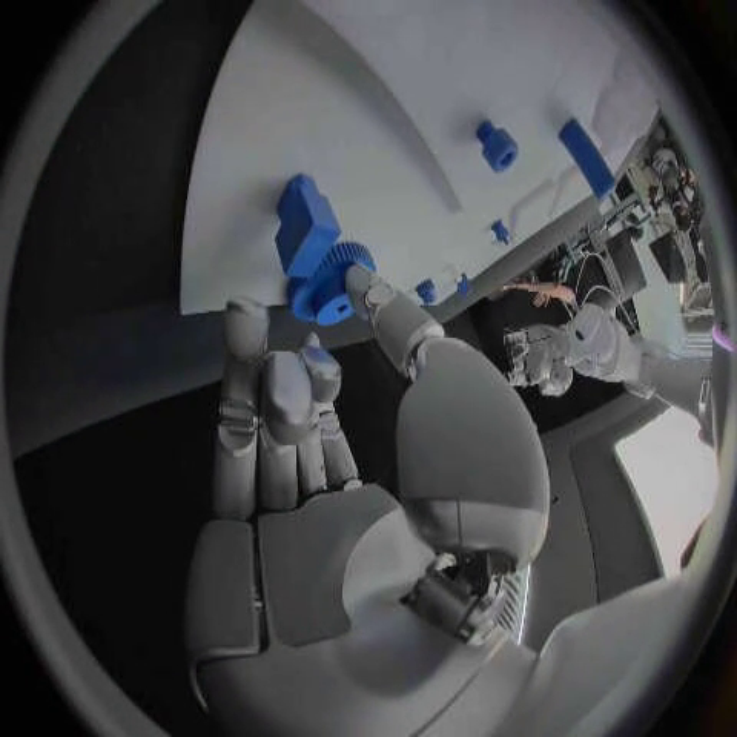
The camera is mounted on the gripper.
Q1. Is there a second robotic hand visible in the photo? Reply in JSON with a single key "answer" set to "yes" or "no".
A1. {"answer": "yes"}

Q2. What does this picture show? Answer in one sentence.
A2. It shows a grey robot hand at the edge of a white table that has various blue parts on it.

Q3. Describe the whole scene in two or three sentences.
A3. A grey robotic hand reaches toward a white tabletop with several blue parts on it, including a toothed gear and a block-like piece near its fingers. Another robotic hand is visible on the right, with cables and equipment behind it. The view is round and distorted, with dark edges around it.

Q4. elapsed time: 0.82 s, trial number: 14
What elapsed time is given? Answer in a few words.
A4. 0.82 s

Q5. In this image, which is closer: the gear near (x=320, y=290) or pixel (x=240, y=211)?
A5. pixel (x=240, y=211)

